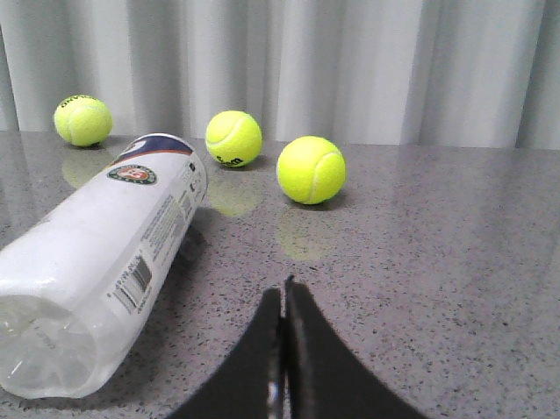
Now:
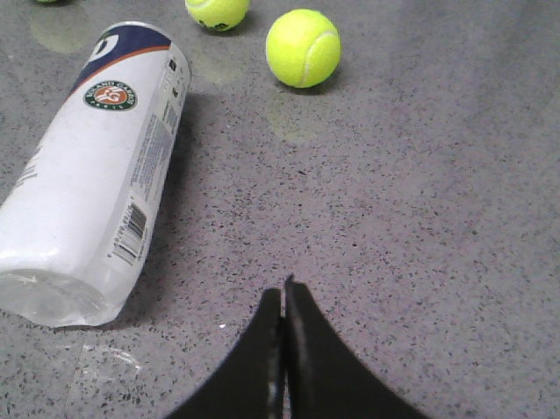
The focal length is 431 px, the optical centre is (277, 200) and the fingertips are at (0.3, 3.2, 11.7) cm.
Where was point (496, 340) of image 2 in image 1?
out of view
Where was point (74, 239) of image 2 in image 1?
[75, 270]
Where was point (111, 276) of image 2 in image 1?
[107, 317]
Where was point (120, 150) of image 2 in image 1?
[135, 211]
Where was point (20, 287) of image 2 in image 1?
[2, 335]
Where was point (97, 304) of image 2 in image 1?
[84, 356]
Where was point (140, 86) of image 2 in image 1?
[161, 172]
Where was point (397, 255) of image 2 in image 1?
[423, 343]
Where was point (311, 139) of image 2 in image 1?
[321, 242]
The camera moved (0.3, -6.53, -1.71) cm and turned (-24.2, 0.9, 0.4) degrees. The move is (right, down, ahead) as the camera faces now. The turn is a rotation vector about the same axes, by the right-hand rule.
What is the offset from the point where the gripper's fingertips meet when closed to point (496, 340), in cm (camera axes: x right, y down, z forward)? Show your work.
Match in image 1: out of view, so can't triangulate
Depth by eye ≈ 24.9 cm
Right of the camera ≈ 12.5 cm
Down from the camera ≈ 8.0 cm
Offset = (right, down, depth) - fingertips = (12.5, 8.0, 24.9) - (0.3, 3.2, 11.7) = (12.2, 4.8, 13.2) cm
If I closed now, would that point be between the fingertips? no
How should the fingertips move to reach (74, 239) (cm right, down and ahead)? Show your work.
Match in image 1: (75, 270)
Lens distortion: small
Corrected for the turn = (75, 270) rotated by (24.2, -0.9, -0.4) degrees = (62, 86)
Parallax in y = 86 - 239 = -153 px
Pixels from centre = 86 - 200 = -114 px
Depth = (focal length * move down - pixels from centre * move ahead) / parallax = (431 * (-6.53) - (-114) * (-1.71)) / (-153) = (-2814.43 - 194.94) / (-153) = -3009.37 / (-153) = 19.7 cm
Right of the camera = (x - centre x) * depth / focal length = (74 - 277) * 19.7 / 431 = -9.3 cm
Down from the camera = (y - centre y) * depth / focal length = (239 - 200) * 19.7 / 431 = 1.8 cm
Offset = (right, down, depth) - fingertips = (-9.3, 1.8, 19.7) - (0.3, 3.2, 11.7) = (-9.6, -1.4, 8.0) cm
If I closed now, would that point be between the fingertips? no
